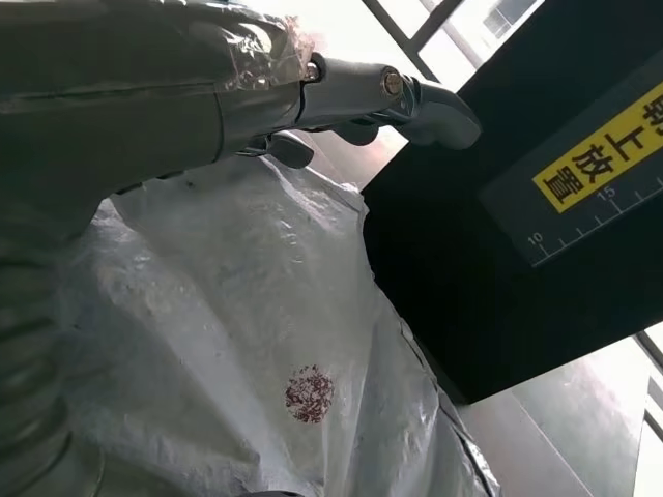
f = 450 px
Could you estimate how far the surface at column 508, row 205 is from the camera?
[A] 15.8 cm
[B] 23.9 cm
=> B
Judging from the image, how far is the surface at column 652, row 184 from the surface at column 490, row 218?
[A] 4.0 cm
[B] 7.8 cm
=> B
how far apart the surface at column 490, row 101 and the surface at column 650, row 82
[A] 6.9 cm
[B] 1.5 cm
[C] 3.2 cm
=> A
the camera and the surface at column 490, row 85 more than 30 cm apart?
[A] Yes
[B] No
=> B
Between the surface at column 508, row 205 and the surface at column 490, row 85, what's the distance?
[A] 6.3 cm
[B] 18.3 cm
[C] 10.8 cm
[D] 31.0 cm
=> A
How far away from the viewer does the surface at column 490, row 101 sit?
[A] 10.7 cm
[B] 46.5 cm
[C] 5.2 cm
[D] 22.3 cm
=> D
